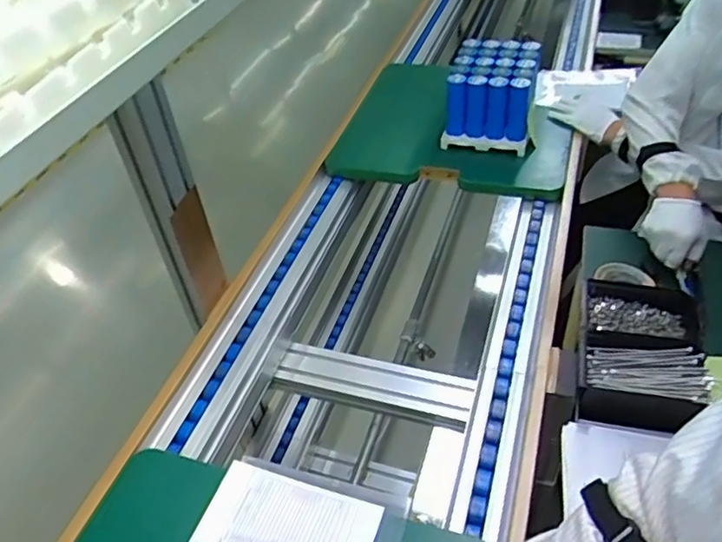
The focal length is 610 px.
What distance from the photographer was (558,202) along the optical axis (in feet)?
3.947

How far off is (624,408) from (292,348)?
0.566 metres

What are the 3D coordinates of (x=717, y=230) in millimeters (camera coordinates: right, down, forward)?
(690, -78, 1190)

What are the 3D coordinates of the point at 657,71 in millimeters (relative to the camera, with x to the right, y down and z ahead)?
(503, -338, 1043)

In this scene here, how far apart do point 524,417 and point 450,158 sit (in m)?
0.601

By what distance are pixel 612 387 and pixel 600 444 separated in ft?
0.258

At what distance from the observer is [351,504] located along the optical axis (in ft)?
2.450

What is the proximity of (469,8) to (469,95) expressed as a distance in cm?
134.3

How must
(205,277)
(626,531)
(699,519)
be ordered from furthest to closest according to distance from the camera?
(205,277), (626,531), (699,519)

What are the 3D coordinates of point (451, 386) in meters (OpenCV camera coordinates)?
(0.152, 0.194, 1.032)

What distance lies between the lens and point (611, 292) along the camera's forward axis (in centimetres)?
94.8

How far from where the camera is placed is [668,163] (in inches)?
40.18

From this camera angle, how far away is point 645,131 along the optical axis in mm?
1093

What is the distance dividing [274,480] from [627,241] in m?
0.769

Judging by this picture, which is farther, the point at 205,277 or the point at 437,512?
the point at 437,512

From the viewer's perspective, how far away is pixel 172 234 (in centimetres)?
91.3

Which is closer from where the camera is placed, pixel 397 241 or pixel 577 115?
pixel 577 115

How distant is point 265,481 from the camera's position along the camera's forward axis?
781mm

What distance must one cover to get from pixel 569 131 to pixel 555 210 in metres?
0.219

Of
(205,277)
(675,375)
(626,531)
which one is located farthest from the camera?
(205,277)

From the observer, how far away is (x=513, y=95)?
1.207 metres

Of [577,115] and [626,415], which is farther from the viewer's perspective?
[577,115]

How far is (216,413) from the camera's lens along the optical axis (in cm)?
107.4
